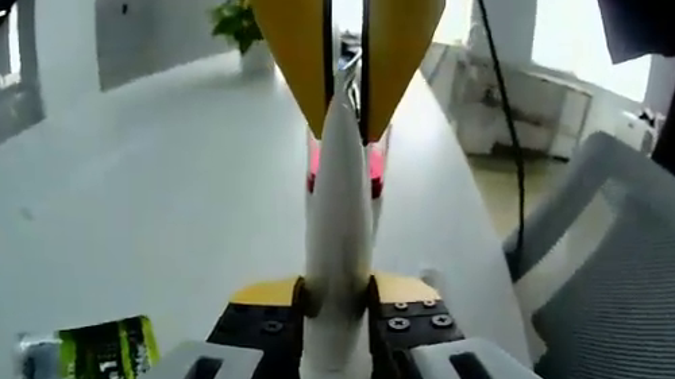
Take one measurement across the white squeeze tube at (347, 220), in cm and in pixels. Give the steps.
Physical span ≈ 2.0 cm
Edges: (306, 219), (371, 221)
Apparent span = sqrt((371 - 306)^2 + (221 - 219)^2) = 65 px
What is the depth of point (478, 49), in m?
1.841
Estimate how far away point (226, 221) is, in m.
0.283
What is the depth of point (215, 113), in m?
0.584
